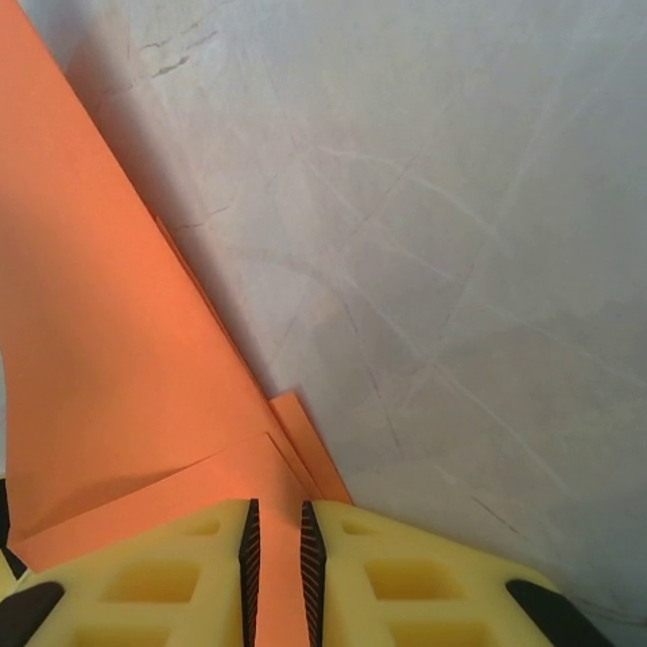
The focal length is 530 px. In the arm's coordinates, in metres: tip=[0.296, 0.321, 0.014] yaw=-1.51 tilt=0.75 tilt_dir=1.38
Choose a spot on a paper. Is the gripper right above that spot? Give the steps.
Paper: at (128, 384)
Where the gripper would land: (291, 518)
Offset right in the picture ≈ -0.044 m
Offset up in the picture ≈ 0.015 m
Picture right, in the arm's axes = (cos(yaw), sin(yaw)) = (cos(-1.51), sin(-1.51)) = (0.061, -0.998)
Picture up, in the arm's axes = (-sin(yaw), cos(yaw)) = (0.998, 0.061)
Move = offset right * picture right + offset up * picture up = -0.044 * (0.061, -0.998) + 0.015 * (0.998, 0.061) = (0.012, 0.045) m
Target = tip + move = (0.296, 0.321) + (0.012, 0.045) = (0.308, 0.366) m
Length of the move = sqrt(0.012^2 + 0.045^2) = 0.047 m
Lined up (within 0.02 m)? 0.047 >= 0.02, so no
